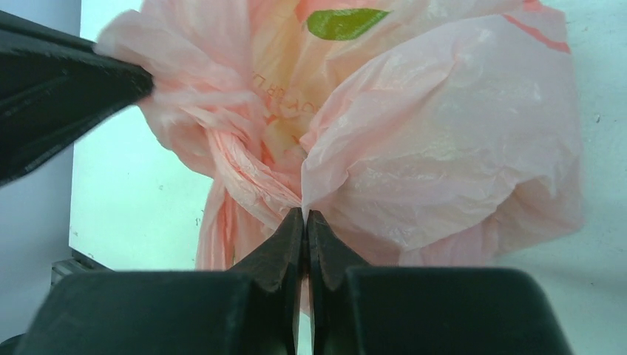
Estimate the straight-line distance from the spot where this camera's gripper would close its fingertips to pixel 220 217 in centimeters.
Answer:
5.5

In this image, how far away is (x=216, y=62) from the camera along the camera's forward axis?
0.162 m

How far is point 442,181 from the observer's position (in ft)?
0.427

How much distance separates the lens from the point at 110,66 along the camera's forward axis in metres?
0.143

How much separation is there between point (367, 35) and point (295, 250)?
0.160 m

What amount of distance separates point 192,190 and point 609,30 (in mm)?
366

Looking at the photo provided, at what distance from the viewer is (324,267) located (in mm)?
80

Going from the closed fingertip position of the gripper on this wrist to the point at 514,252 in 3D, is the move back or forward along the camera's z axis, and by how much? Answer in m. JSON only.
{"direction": "forward", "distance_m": 0.037}

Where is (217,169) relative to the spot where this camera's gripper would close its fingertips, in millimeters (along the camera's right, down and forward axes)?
(-44, -22, 13)

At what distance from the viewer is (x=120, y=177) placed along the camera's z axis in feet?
1.526

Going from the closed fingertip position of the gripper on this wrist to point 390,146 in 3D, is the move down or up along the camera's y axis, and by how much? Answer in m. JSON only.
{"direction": "up", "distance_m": 0.031}

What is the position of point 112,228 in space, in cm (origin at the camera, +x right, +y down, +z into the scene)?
(-30.1, 7.7, 48.1)

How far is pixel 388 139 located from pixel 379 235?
0.137ft

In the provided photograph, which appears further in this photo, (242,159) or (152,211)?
(152,211)

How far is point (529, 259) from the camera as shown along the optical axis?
0.184 metres

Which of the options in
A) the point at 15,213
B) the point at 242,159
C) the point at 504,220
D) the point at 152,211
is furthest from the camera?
the point at 15,213

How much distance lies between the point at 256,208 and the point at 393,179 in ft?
0.211

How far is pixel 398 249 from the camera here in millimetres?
138

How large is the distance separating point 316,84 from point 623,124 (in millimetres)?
170

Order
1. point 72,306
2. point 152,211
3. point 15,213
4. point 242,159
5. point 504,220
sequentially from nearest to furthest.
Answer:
point 72,306
point 242,159
point 504,220
point 152,211
point 15,213

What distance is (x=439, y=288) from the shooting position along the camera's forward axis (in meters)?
0.032

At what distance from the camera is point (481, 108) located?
0.131 meters

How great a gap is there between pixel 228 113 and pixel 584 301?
213 millimetres

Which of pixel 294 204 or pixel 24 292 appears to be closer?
pixel 294 204

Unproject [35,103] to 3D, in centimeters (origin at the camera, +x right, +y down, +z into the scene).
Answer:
(-11.5, -3.0, 13.2)

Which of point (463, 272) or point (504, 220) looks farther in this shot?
point (504, 220)

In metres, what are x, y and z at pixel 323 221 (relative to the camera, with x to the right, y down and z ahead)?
(0.005, 0.017, 0.125)
